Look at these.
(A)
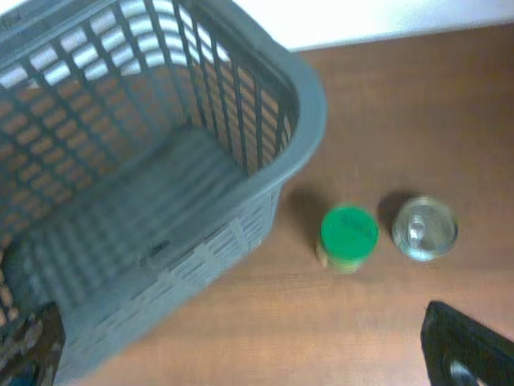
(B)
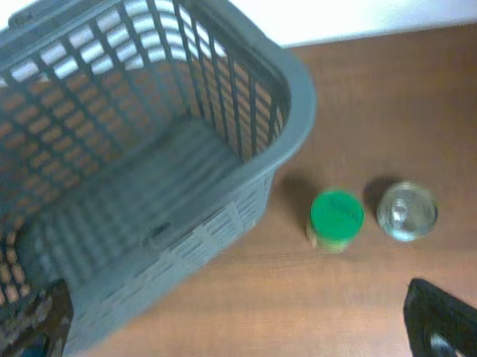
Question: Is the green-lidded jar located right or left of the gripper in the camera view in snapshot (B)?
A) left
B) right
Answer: B

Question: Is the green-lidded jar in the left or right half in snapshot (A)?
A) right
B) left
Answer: A

